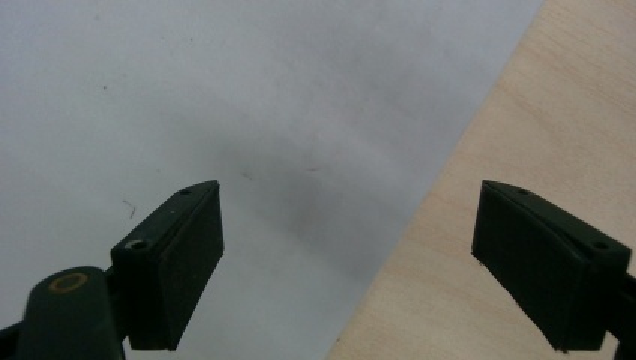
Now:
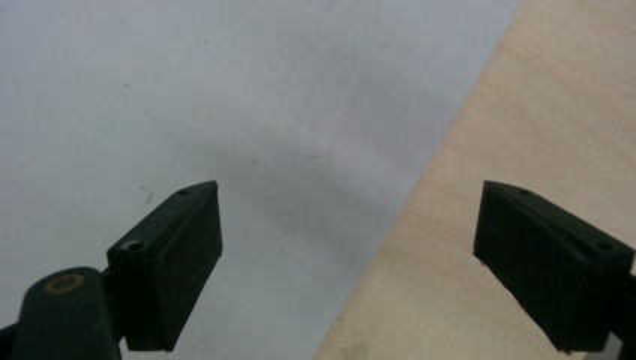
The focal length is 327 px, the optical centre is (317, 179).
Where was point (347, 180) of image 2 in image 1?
[348, 196]
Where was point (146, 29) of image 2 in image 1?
[125, 25]
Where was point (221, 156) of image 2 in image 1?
[210, 168]
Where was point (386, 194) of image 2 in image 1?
[390, 211]
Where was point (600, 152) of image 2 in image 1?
[625, 163]
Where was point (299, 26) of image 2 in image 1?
[295, 23]
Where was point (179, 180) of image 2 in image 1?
[164, 194]
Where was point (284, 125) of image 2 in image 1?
[279, 134]
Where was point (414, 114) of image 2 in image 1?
[423, 123]
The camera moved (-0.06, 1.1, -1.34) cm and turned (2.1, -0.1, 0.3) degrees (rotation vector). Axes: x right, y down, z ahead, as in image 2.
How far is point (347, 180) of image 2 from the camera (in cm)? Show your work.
Match in image 1: (348, 196)
Lens distortion: small
Corrected for the turn = (348, 196) rotated by (-2.1, 0.1, -0.3) degrees = (349, 208)
Disparity in y = 208 - 180 = 28 px
Pixels from centre = 208 - 179 = 29 px
Depth = (focal length × move down - pixels from centre × move ahead) / disparity = (327 × 1.1 - 29 × (-1.34)) / 28 = (359.7 - (-38.86)) / 28 = 398.56 / 28 = 14.2 cm
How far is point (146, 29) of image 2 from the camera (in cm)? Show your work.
Match in image 1: (125, 25)
Lens distortion: small
Corrected for the turn = (125, 25) rotated by (-2.1, 0.1, -0.3) degrees = (128, 41)
Disparity in x = 128 - 146 = -18 px
Pixels from centre = 128 - 317 = -189 px
Depth = (focal length × move right - pixels from centre × move ahead) / disparity = (327 × (-0.06) - (-189) × (-1.34)) / (-18) = (-19.62 - 253.26) / (-18) = -272.88 / (-18) = 15.2 cm
